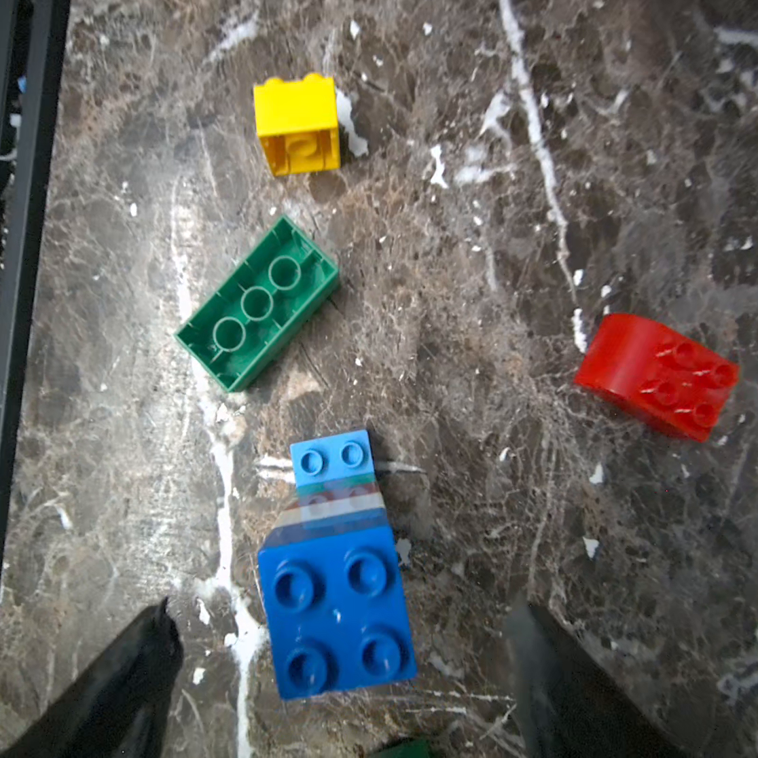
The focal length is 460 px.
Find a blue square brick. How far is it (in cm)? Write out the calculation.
Location: (338, 620)
Edge pixels: (258, 577), (397, 553)
Span in the image = √((397 - 258)² + (577 - 553)²) = 141 px
Real span ≈ 3.2 cm
Distance from the camera = focal length · real span / span in the image = 460 · 3.2 / 141 = 10.4 cm
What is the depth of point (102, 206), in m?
0.21
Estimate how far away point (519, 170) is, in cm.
20.5
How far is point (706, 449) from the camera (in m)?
0.20
